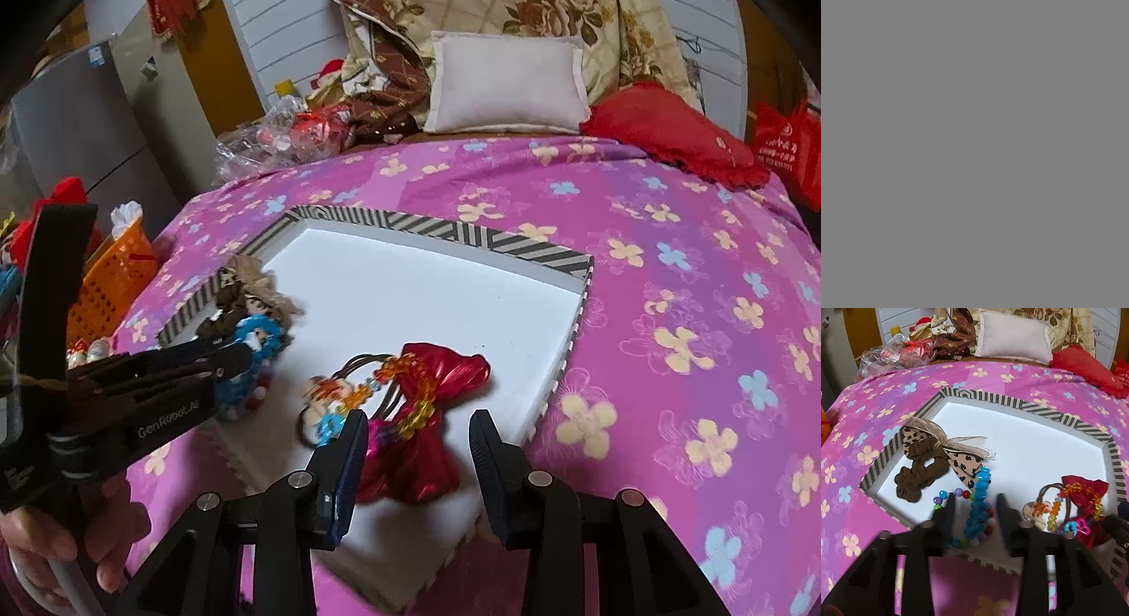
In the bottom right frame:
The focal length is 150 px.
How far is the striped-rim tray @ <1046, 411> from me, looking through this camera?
21 cm
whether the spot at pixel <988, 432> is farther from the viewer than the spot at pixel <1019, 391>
No
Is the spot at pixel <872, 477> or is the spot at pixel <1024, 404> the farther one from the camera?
The spot at pixel <1024, 404>
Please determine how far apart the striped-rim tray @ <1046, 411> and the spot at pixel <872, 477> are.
27 cm
